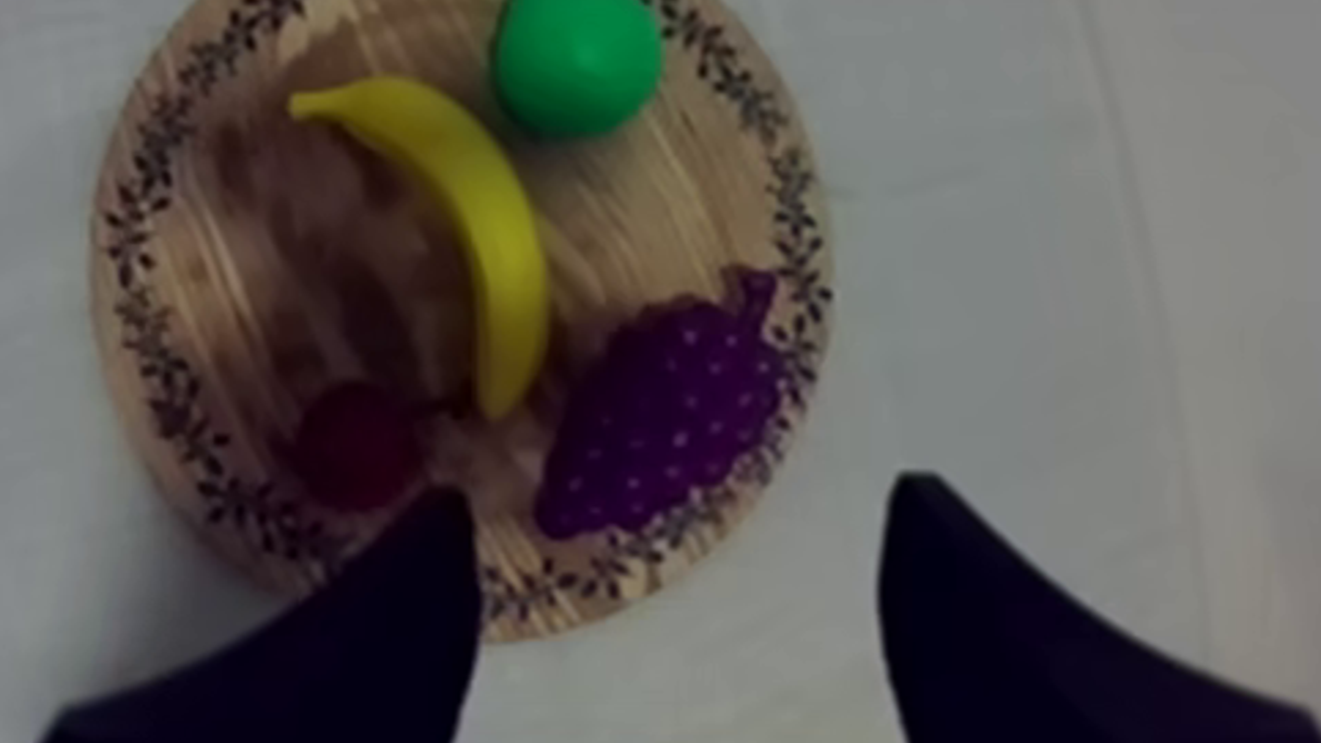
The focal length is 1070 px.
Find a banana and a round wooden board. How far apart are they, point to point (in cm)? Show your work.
Banana: pixel (396, 111), depth ≈ 38.3 cm
Round wooden board: pixel (280, 281), depth ≈ 38.5 cm
Difference in the image plane ≈ 7.9 cm
Depth difference = 38.5 - 38.3 = 0.2 cm
Straight-line distance = √(difference in the image plane² + depth difference²) = √(7.9² + 0.2²) = 7.9 cm
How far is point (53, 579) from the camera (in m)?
0.342
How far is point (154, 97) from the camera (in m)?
0.362
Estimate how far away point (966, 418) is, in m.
0.505
